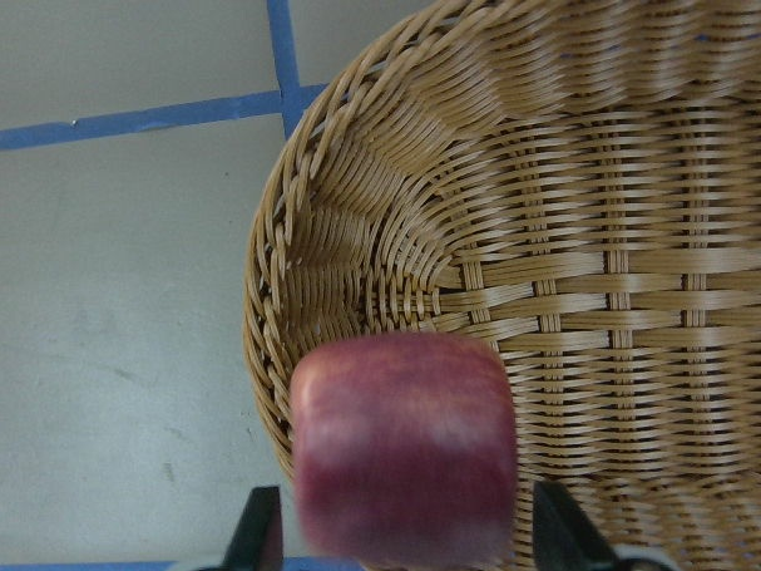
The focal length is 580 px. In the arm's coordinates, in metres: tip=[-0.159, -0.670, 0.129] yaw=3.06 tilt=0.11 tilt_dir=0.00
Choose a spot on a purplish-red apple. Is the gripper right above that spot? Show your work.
Purplish-red apple: at (404, 447)
Spot straight below the gripper: (407, 486)
Offset right in the picture ≈ -0.001 m
Offset up in the picture ≈ 0.012 m
Picture right, in the arm's axes = (cos(yaw), sin(yaw)) = (cos(3.06), sin(3.06)) = (-0.997, 0.082)
Picture up, in the arm's axes = (-sin(yaw), cos(yaw)) = (-0.082, -0.997)
Move = offset right × picture right + offset up × picture up = -0.001 × (-0.997, 0.082) + 0.012 × (-0.082, -0.997) = (0.000, -0.012) m
Goal = tip + move = (-0.159, -0.670) + (0.000, -0.012) = (-0.159, -0.682) m
Length of the move = √(0.000² + (-0.012)²) = 0.012 m
Lined up (within 0.02 m)? 0.012 < 0.02, so yes
